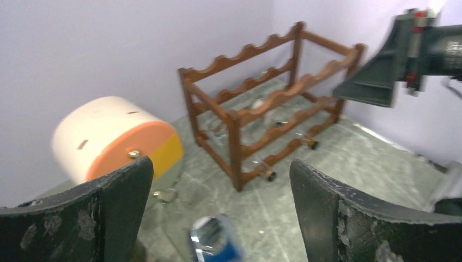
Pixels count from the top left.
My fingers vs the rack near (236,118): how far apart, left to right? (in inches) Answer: 0.6 inches right, roughly.
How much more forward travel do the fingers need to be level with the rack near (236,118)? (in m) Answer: Around 0.220 metres to go.
